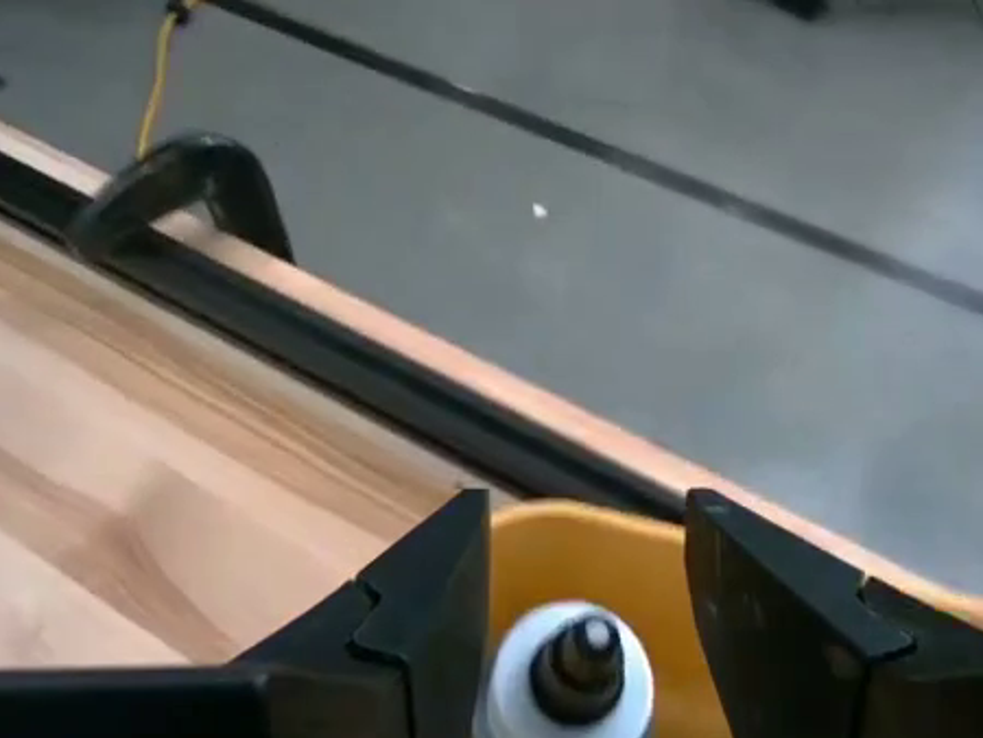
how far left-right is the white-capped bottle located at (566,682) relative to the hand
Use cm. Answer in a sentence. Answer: It comes to 0.5 cm left.
